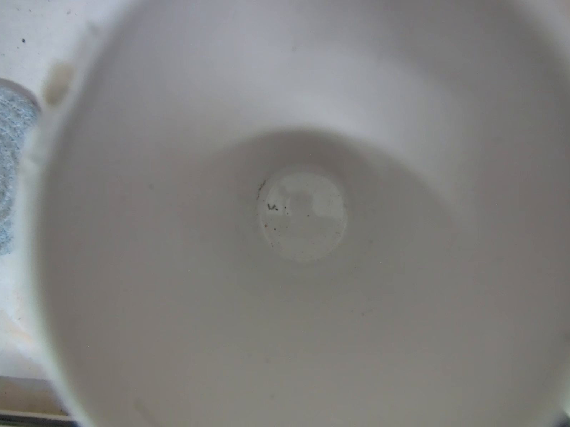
Input: How far off is the point at (x=86, y=27) from whoever took this picture?
1) 6.6 in
2) 13.7 in
Output: 1)
Input: Judging by depth only, is the point at (x=318, y=380) nearer to the viewer than the point at (x=71, y=24)?
1) Yes
2) No
Output: 1)
Input: Report the point-to-point distance between the point at (x=86, y=27) and the point at (x=34, y=68).
1) 1.7 in
2) 1.0 in
Output: 1)
Input: Camera distance of the point at (x=51, y=24)?
1) 6.7 in
2) 13.5 in
Output: 1)
Input: Please tell me the depth of the point at (x=34, y=68) as seen from the camera.
1) 3.3 in
2) 6.8 in
3) 14.0 in
4) 28.9 in
Output: 2)
Input: So how far away from us is the point at (x=25, y=19) in this picture?
1) 13.3 in
2) 6.8 in
Output: 2)
Input: The point at (x=41, y=73) is less than 3 in from camera, true?
1) No
2) Yes
Output: 1)
